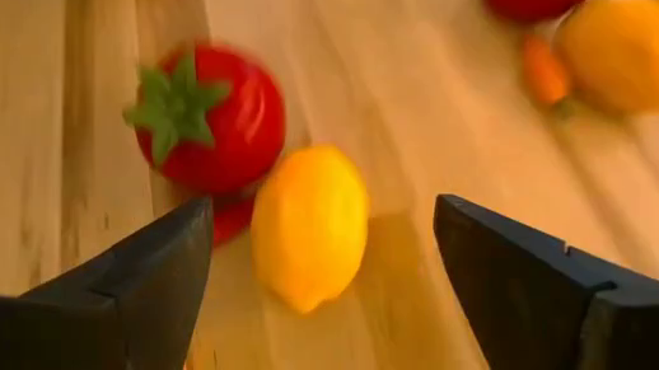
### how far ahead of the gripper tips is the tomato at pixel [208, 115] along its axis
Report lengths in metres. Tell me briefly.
That'd be 0.059 metres.

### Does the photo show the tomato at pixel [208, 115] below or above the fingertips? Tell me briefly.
The tomato at pixel [208, 115] appears above the fingertips in the photo.

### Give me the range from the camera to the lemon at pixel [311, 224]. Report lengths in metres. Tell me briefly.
0.157 metres or so.

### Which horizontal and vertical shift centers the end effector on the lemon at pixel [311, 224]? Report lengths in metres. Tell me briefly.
Shift it 0.004 metres to the left and 0.029 metres down.

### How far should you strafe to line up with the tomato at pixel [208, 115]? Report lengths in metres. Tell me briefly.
Roughly 0.044 metres to the left.

